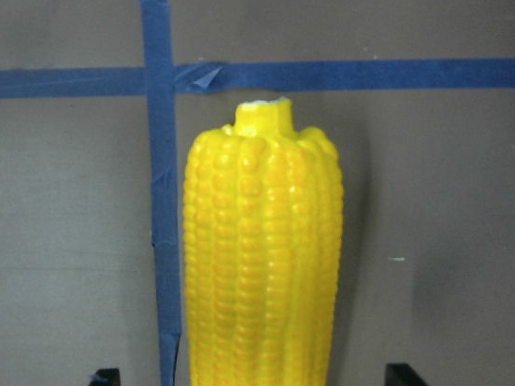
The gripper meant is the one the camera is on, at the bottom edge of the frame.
[request] How far do I need to slide sideways to line up with the corn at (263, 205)? Reply in plain English.
[reply] Should be 0.1 cm to the right.
